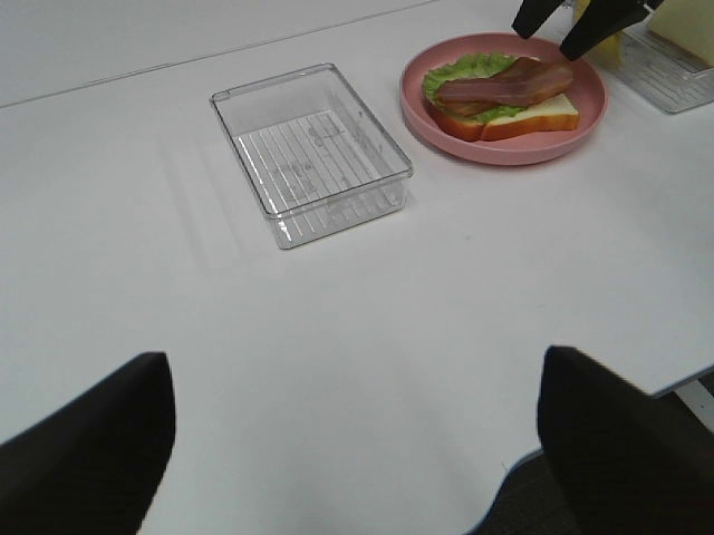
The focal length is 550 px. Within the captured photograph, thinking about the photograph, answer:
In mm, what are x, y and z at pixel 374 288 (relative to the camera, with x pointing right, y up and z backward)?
(16, -36, -447)

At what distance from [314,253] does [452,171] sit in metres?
0.165

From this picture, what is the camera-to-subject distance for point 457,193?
516 millimetres

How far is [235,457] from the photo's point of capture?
360 millimetres

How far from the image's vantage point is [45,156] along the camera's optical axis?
0.572m

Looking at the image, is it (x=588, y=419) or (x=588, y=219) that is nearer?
(x=588, y=419)

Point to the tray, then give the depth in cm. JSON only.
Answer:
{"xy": [314, 151], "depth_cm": 56.5}

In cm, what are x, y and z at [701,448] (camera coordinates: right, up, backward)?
(4.9, -2.9, -7.9)

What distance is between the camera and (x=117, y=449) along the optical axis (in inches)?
3.71

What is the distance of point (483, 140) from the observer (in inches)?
21.84

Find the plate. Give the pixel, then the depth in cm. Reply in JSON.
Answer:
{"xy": [513, 151], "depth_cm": 51.5}

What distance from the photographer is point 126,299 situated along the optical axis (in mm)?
448

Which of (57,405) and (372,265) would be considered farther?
(372,265)

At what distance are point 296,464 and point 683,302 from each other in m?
0.314

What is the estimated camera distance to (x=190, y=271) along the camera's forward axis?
466 millimetres

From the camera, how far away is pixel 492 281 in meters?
0.447

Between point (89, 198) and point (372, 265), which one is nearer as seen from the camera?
point (372, 265)

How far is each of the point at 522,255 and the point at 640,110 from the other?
253mm

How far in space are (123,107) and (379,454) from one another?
1.579 feet
